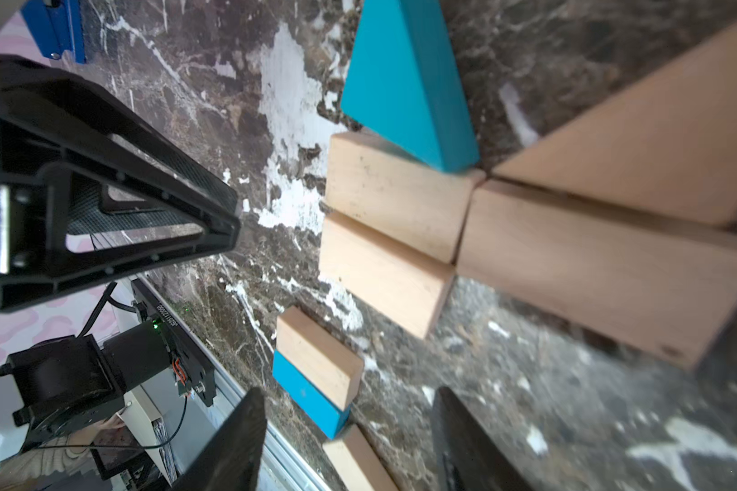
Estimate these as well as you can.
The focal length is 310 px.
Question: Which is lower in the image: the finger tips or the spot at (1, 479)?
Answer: In the image, the spot at (1, 479) appears lower than the finger tips.

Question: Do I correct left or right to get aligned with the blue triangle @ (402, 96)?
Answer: My answer: right.

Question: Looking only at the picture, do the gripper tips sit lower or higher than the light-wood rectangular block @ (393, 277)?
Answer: In the picture, the gripper tips appear lower than the light-wood rectangular block @ (393, 277).

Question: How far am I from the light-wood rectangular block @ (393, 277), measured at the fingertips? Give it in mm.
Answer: Looks like 48mm.

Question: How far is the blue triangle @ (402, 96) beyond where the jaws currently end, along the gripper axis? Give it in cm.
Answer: Roughly 2.9cm ahead of the tips.

